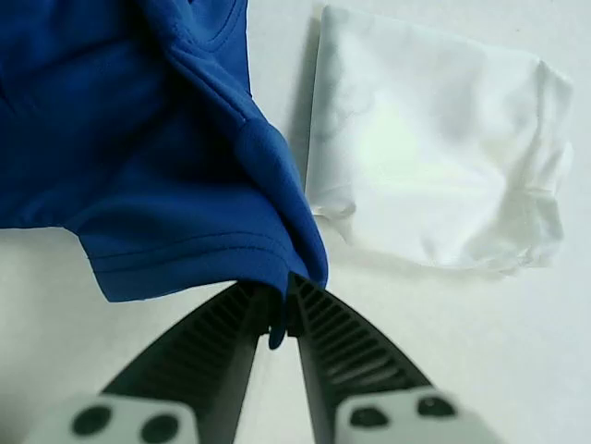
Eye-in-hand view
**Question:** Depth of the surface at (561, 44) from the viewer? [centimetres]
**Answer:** 29.4 cm

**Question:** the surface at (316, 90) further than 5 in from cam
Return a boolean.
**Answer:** True

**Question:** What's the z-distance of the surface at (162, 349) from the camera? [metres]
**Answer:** 0.095 m

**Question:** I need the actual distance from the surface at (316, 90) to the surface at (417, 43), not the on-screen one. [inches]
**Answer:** 2.6 in

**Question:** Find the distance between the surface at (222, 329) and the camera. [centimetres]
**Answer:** 10.3 cm

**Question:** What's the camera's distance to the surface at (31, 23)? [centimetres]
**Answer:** 17.4 cm

